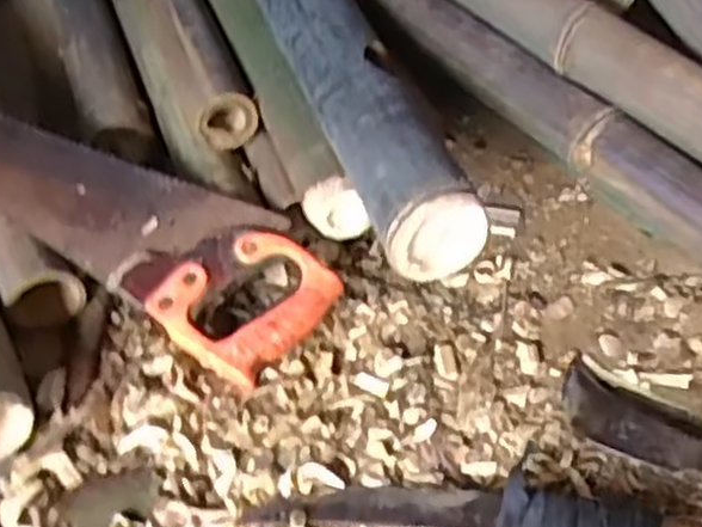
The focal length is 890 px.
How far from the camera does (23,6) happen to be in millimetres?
1080

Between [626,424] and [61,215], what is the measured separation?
0.47 meters

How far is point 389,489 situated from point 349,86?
0.961 feet

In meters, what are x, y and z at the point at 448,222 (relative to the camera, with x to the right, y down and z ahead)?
(0.066, -0.027, 0.595)

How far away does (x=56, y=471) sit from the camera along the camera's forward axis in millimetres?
649

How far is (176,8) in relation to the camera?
865mm

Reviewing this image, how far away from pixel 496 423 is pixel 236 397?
0.635ft

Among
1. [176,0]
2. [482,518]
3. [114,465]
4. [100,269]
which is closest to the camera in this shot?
[482,518]

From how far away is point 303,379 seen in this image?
69.1 centimetres

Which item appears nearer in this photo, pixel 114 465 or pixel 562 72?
pixel 114 465

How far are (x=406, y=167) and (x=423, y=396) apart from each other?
6.82 inches

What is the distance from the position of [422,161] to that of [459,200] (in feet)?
0.14

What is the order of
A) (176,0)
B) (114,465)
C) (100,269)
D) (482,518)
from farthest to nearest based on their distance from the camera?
(176,0) → (100,269) → (114,465) → (482,518)

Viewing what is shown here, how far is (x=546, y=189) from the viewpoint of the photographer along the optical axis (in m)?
0.81

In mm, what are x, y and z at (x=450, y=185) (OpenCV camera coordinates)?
(67, -52, 588)

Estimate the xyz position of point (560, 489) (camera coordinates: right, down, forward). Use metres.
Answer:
(0.142, 0.152, 0.602)

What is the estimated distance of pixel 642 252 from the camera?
0.74m

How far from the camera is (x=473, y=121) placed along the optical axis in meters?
0.88

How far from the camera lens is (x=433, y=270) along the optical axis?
0.62m

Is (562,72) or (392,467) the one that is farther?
(562,72)

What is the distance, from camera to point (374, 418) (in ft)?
2.15

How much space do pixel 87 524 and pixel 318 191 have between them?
0.925ft

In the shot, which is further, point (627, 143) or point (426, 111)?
point (426, 111)
